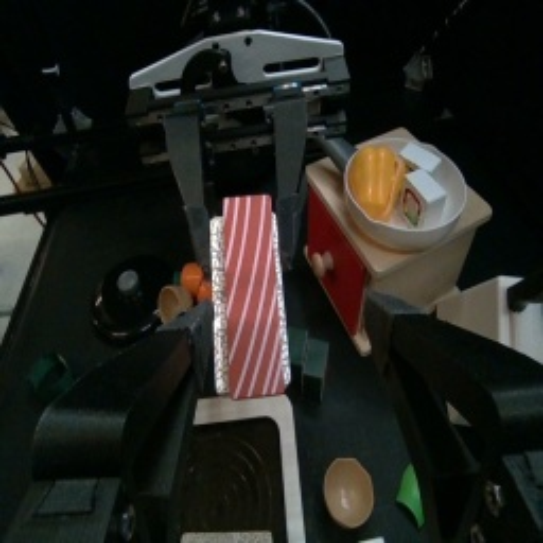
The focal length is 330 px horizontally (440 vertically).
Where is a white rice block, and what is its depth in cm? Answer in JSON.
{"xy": [423, 198], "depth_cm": 30.1}
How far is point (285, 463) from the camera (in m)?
0.30
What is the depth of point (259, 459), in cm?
30.8
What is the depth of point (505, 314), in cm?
27.0
